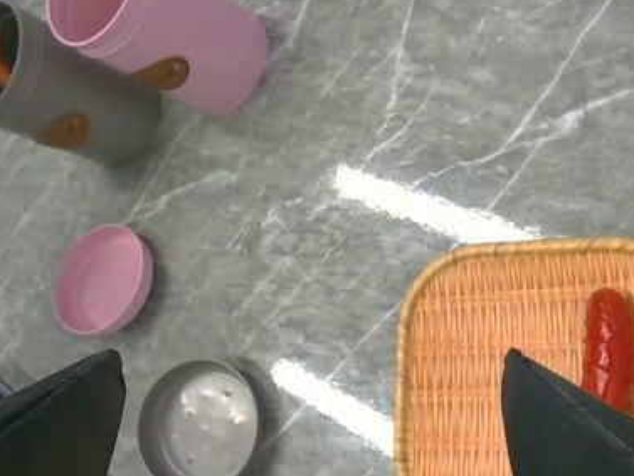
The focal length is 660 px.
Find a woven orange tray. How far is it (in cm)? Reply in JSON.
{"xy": [485, 301], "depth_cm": 45.2}
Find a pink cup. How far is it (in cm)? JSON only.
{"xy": [126, 2], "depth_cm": 47.4}
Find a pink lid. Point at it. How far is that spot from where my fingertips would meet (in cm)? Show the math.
Where the fingertips would meet: pixel (308, 367), depth ≈ 14.9 cm
Pink lid: pixel (105, 276), depth ≈ 66.3 cm
Forward = object depth - fingertip depth = 66.3 - 14.9 = 51.4 cm
Right of the fingertips ≈ -22.3 cm
Down from the fingertips ≈ -2.7 cm
Total distance = √(forward² + right² + down²) = √(51.4² + (-22.3)² + (-2.7)²) = 56.1 cm
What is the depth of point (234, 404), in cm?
56.3
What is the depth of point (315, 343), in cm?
53.4
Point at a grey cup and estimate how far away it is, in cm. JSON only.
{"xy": [63, 100], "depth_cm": 57.2}
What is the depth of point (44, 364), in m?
0.709
